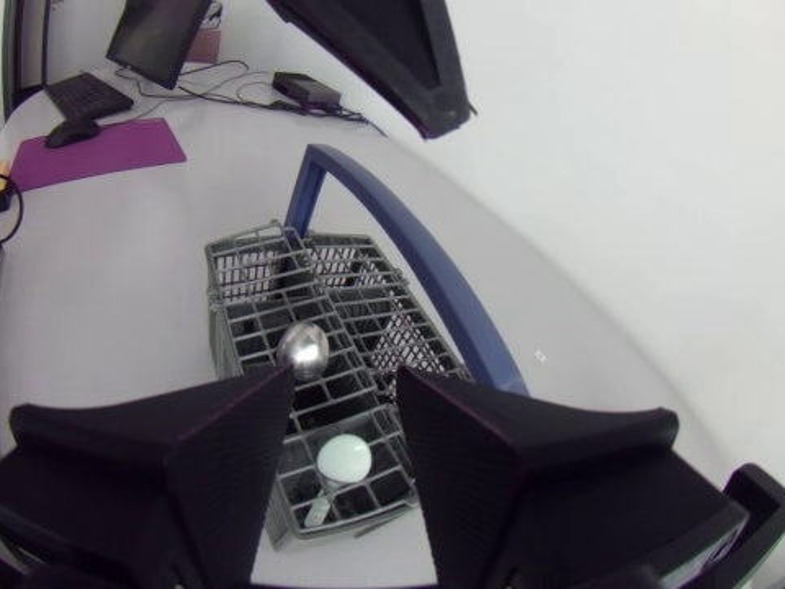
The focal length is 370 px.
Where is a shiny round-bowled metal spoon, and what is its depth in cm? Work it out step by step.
Location: (305, 347)
Edges: (304, 323), (304, 378)
Size in pixels = 378 − 323 = 55 px
Real size ≈ 3.1 cm
Distance = focal length × real size ÷ size in pixels = 370 × 3.1 ÷ 55 = 20.9 cm
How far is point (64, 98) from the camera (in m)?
0.68
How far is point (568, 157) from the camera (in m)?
0.61
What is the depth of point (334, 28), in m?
0.07
